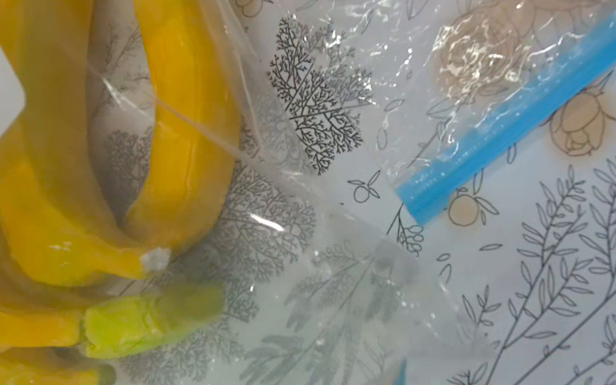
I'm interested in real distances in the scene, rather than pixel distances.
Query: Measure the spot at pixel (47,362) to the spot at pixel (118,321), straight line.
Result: I get 3.9 cm.
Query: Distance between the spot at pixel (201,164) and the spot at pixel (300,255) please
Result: Around 4.8 cm.
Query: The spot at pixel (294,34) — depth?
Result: Somewhere near 19.3 cm.
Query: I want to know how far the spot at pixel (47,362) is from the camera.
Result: Roughly 19.8 cm.
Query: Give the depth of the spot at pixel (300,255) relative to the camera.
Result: Approximately 18.4 cm.
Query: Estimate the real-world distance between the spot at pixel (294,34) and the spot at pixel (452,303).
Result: roughly 11.2 cm
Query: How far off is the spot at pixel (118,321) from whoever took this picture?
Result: About 18.4 cm.
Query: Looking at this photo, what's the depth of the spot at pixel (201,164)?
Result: Roughly 17.9 cm from the viewpoint.
